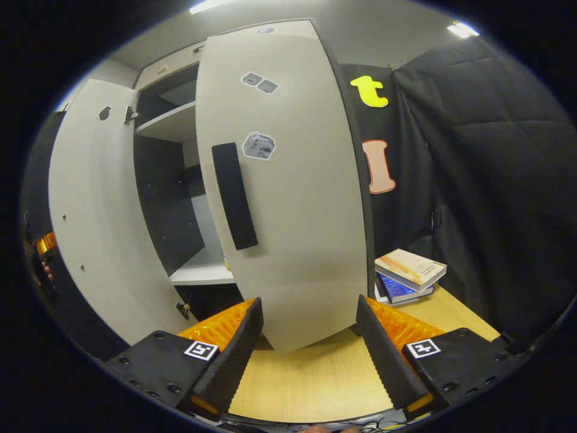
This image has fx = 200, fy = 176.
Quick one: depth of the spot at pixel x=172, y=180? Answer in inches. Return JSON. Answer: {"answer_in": 21.3}
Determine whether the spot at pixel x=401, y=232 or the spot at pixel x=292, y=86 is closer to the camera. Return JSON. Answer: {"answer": "spot at pixel x=292, y=86"}
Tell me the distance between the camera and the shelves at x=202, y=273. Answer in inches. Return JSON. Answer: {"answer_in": 17.0}
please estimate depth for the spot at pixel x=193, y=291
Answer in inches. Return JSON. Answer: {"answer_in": 20.0}
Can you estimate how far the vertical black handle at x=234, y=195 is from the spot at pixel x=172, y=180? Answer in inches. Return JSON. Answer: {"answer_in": 17.9}
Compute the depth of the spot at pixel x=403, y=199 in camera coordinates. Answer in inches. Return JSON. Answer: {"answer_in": 34.5}
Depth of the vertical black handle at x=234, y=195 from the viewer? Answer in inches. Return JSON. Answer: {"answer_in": 9.3}
